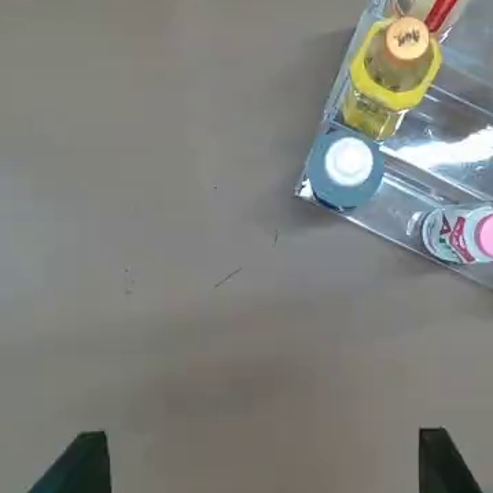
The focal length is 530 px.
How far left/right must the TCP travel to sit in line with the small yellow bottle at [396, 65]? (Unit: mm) Right by 74 mm.
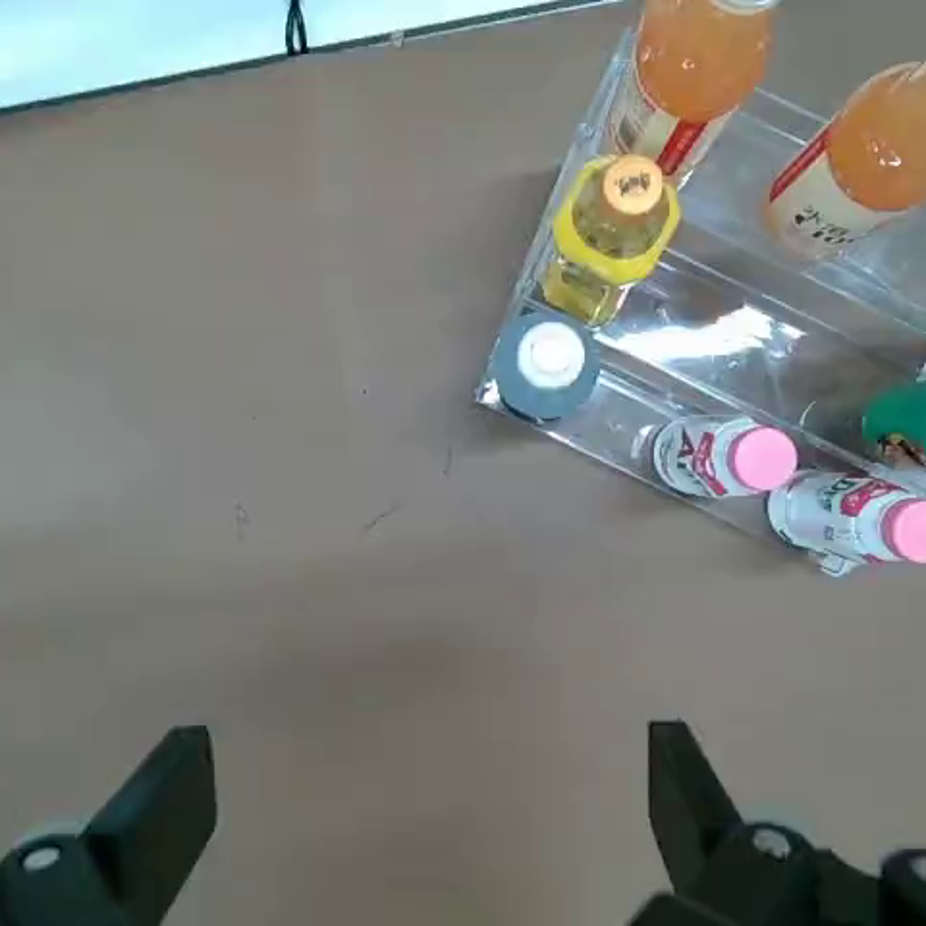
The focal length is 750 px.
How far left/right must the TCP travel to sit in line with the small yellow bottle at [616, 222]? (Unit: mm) Right by 74 mm.
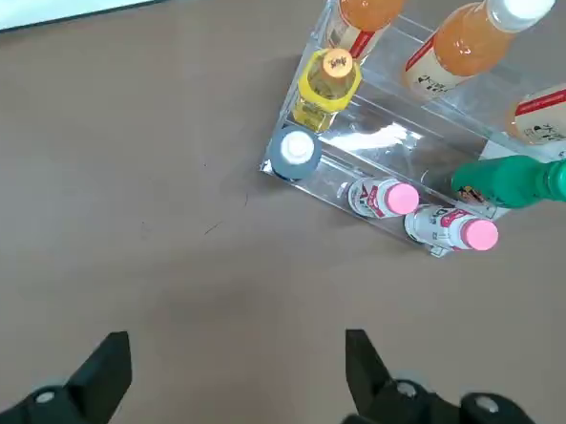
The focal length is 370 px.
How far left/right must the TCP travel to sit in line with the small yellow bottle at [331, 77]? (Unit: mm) Right by 74 mm.
